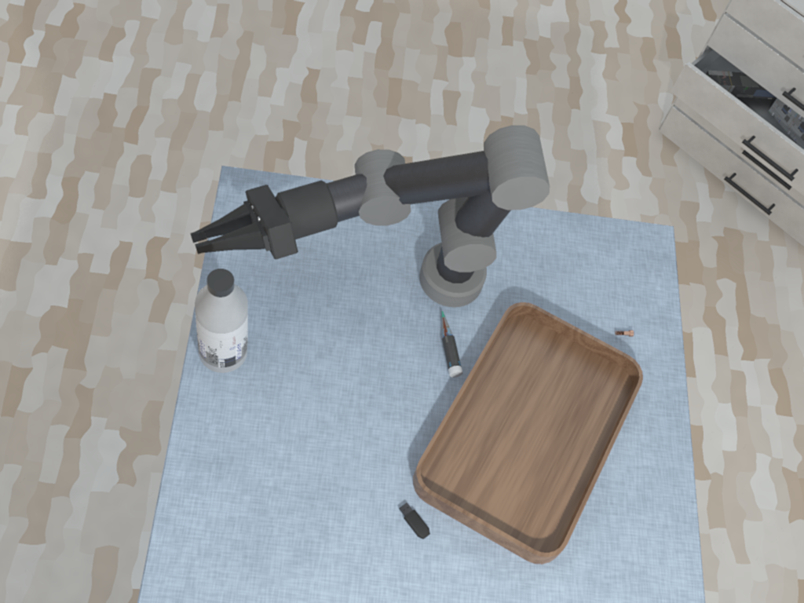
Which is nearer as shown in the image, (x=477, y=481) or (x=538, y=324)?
(x=477, y=481)

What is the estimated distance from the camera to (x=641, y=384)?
4.268 ft

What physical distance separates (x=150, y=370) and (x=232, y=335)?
987mm

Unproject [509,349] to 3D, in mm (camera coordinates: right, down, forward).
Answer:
(141, 63, 1332)

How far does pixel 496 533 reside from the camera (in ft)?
3.871

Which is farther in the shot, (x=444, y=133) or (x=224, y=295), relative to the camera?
(x=444, y=133)

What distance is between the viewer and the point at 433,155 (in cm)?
249.3

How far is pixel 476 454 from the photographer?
125.2 cm

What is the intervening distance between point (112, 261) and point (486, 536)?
1.311m

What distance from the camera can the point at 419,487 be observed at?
3.940 feet

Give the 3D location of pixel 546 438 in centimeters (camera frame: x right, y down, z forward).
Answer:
(18.2, 17.2, 127.6)

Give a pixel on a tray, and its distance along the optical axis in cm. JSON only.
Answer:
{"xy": [529, 433], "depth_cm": 127.7}

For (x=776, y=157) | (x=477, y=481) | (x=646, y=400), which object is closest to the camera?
(x=477, y=481)

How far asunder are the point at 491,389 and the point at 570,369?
0.112 metres

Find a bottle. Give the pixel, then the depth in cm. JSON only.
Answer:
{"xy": [221, 323], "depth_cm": 115.6}

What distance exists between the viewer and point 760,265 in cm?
246.3

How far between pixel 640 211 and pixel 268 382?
1475 millimetres

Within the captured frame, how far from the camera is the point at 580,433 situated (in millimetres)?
1286

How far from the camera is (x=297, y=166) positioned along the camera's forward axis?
242.2cm
